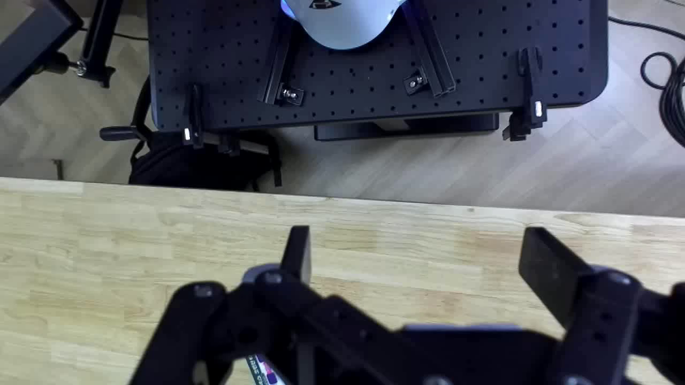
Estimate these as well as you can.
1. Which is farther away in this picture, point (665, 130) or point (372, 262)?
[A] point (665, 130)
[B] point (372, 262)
[A]
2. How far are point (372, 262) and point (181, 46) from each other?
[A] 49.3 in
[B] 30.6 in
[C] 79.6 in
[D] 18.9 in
[D]
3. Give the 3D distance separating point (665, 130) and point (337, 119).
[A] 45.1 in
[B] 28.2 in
[A]
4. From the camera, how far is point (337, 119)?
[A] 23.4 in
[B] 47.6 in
[A]
